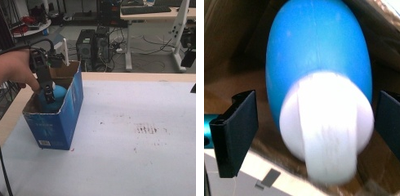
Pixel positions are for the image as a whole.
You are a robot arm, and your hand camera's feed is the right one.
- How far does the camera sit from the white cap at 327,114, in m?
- Around 0.044 m.
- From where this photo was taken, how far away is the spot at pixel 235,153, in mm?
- Around 71 mm.
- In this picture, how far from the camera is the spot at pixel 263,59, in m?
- Around 0.240 m.
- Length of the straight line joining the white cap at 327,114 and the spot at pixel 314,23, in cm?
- Around 4.1 cm.
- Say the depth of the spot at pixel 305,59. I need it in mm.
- Around 64 mm.
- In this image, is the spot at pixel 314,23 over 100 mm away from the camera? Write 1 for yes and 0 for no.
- 0
